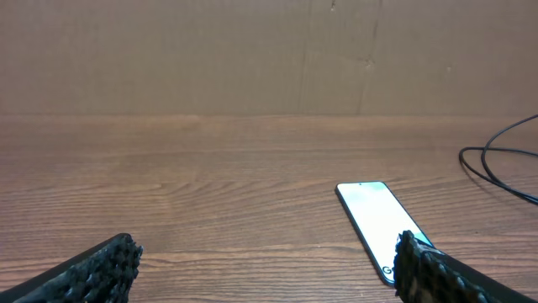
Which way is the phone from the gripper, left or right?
right

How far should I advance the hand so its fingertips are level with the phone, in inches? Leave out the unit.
7.8

